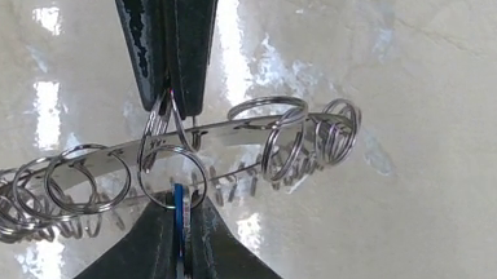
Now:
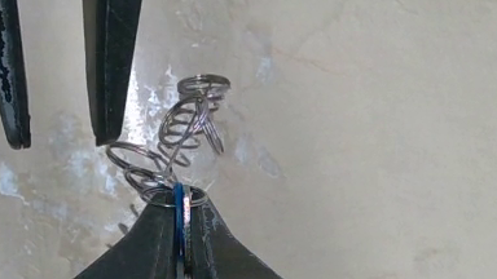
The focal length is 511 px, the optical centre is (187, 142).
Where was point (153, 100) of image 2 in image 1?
[245, 74]
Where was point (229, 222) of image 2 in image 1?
[324, 224]
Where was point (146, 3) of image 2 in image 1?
out of view
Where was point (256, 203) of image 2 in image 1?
[360, 204]
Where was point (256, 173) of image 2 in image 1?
[363, 169]
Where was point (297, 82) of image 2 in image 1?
[423, 60]
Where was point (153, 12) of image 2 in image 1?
out of view
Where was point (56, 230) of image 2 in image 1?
[123, 213]
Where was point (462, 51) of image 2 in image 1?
out of view
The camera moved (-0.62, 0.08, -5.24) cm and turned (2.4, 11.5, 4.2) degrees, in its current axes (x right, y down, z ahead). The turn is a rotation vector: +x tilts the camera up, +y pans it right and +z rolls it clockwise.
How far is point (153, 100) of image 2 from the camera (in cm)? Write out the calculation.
Same point in image 1: (245, 74)
Lens distortion: small
With the camera's turn undone = (245, 74) rotated by (-2.4, -11.5, -4.2) degrees = (138, 96)
Parallax in x = 138 - 153 = -15 px
Pixels from centre = 138 - 187 = -49 px
Depth = (focal length * move right - pixels from centre * move ahead) / parallax = (511 * (-0.62) - (-49) * (-5.24)) / (-15) = (-316.82 - 256.76) / (-15) = -573.58 / (-15) = 38.2 cm
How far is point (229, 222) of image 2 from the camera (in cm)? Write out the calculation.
Same point in image 1: (324, 224)
Lens distortion: small
With the camera's turn undone = (324, 224) rotated by (-2.4, -11.5, -4.2) degrees = (225, 237)
Parallax in y = 237 - 222 = 15 px
Pixels from centre = 237 - 142 = 95 px
Depth = (focal length * move down - pixels from centre * move ahead) / parallax = (511 * 0.08 - 95 * (-5.24)) / 15 = (40.88 - (-497.8)) / 15 = 538.68 / 15 = 35.9 cm
